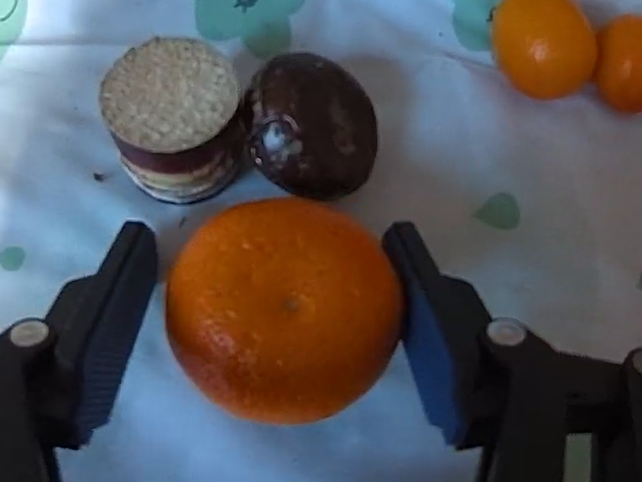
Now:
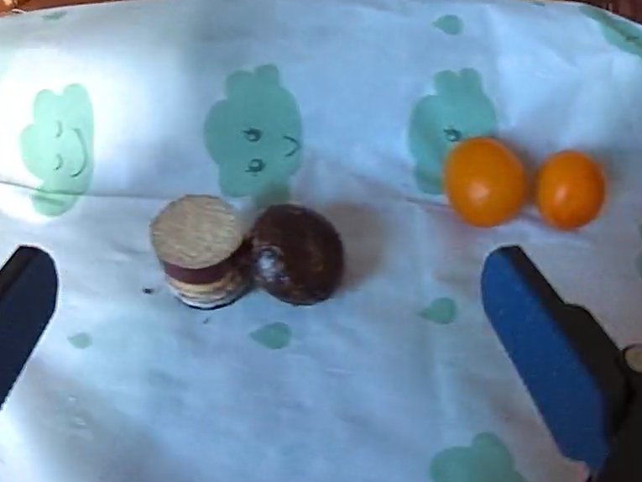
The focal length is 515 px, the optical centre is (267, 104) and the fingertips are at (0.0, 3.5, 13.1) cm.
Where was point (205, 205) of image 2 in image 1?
[181, 52]
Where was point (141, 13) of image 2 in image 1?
out of view
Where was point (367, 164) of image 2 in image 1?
[394, 4]
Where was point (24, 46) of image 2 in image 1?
out of view
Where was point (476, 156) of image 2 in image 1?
[541, 5]
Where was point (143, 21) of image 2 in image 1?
out of view
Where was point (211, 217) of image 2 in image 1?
[190, 71]
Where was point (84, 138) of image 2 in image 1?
out of view
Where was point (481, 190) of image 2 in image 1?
[545, 50]
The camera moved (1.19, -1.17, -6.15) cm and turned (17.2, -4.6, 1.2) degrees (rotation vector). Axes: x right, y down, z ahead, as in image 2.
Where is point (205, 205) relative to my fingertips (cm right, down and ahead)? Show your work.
Same point in image 1: (181, 52)
Lens distortion: small
Corrected for the turn = (181, 52) rotated by (-17.2, 4.6, -1.2) degrees = (223, 209)
Parallax in x = 223 - 205 = 18 px
Pixels from centre = 223 - 267 = -44 px
Depth = (focal length · move right - pixels from centre · move ahead) / parallax = (515 · 1.19 - (-44) · (-6.15)) / 18 = (612.85 - 270.6) / 18 = 342.25 / 18 = 19.0 cm
Right of the camera = (x - centre x) · depth / focal length = (205 - 267) · 19.0 / 515 = -2.3 cm
Down from the camera = (y - centre y) · depth / focal length = (205 - 104) · 19.0 / 515 = 3.7 cm
Offset = (right, down, depth) - fingertips = (-2.3, 3.7, 19.0) - (0.0, 3.5, 13.1) = (-2.3, 0.2, 5.9) cm
Between the fingers? no
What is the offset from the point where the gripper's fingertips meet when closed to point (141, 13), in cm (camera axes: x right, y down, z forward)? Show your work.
Same point in image 1: out of view, so can't triangulate
Depth ≈ 25.8 cm
Right of the camera ≈ -6.5 cm
Down from the camera ≈ -4.7 cm
Offset = (right, down, depth) - fingertips = (-6.5, -4.7, 25.8) - (0.0, 3.5, 13.1) = (-6.5, -8.2, 12.7) cm
Between the fingers? no
